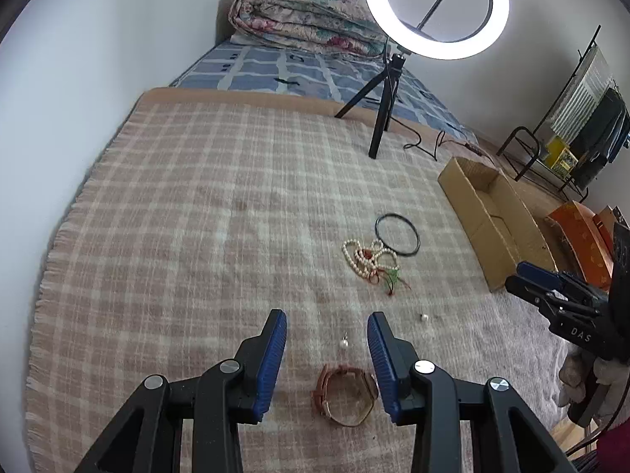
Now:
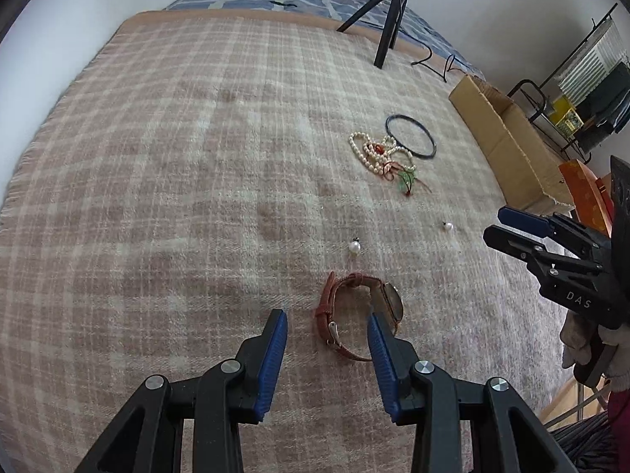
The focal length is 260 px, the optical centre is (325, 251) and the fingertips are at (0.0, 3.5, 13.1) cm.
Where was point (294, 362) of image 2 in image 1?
[298, 427]
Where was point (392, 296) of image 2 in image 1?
[370, 381]
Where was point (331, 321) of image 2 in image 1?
[324, 401]
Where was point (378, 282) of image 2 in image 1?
[360, 371]
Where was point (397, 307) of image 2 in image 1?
[374, 388]
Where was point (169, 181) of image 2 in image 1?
[199, 288]
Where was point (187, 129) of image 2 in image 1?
[209, 240]
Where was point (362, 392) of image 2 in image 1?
[348, 448]
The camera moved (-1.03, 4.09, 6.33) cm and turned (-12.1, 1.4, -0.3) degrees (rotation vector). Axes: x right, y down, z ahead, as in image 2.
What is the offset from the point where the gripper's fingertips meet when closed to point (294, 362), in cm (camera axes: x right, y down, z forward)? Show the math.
In image 1: (298, 427)
Lens distortion: too large to triangulate
Depth by eye ~ 15.5 cm
Right of the camera ~ -2.0 cm
Down from the camera ~ 7.1 cm
Offset = (right, down, depth) - fingertips = (-2.0, 7.1, 15.5) - (0.0, 3.5, 13.1) = (-2.0, 3.6, 2.4) cm
Would closing now pinch that exact spot? no
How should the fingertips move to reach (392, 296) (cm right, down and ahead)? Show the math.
In image 1: (370, 381)
Lens distortion: too large to triangulate
Depth by eye ~ 17.5 cm
Right of the camera ~ 4.7 cm
Down from the camera ~ 3.1 cm
Offset = (right, down, depth) - fingertips = (4.7, 3.1, 17.5) - (0.0, 3.5, 13.1) = (4.7, -0.4, 4.4) cm
Would closing now pinch that exact spot? no
